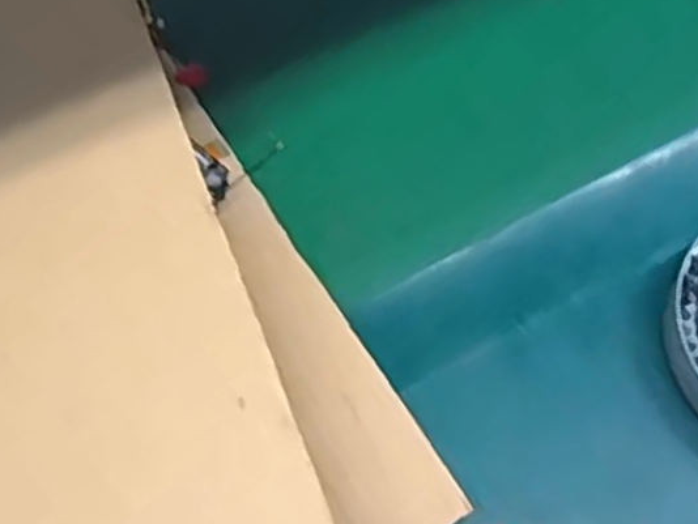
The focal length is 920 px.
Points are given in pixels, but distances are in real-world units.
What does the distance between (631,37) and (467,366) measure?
0.21 metres

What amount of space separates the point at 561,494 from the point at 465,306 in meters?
0.08

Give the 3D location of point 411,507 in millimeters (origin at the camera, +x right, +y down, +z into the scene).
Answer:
(22, 88, 332)

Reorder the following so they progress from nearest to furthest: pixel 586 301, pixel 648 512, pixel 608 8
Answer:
pixel 648 512, pixel 586 301, pixel 608 8

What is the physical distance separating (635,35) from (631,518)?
0.25m

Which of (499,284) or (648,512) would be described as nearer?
(648,512)

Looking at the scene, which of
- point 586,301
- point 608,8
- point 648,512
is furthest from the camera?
point 608,8

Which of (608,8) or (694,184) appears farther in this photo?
(608,8)

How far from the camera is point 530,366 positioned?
0.36 m

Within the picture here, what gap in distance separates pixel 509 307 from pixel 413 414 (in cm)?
6.0

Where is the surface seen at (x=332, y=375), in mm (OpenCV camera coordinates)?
(-6, 44, 360)

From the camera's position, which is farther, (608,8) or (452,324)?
(608,8)

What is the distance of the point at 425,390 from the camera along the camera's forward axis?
36.1 cm

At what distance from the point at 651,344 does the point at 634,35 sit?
0.603ft

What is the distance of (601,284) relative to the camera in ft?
1.24

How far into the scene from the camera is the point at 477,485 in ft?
1.12

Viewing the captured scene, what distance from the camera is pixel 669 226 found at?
0.39m

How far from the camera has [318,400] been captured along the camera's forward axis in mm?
355

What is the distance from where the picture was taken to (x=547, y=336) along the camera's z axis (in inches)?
14.44

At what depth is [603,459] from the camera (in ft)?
1.13

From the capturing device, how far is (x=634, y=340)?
1.201 ft

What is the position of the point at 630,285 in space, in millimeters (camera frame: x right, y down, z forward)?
(117, 10, 378)

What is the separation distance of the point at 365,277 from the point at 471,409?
0.08m
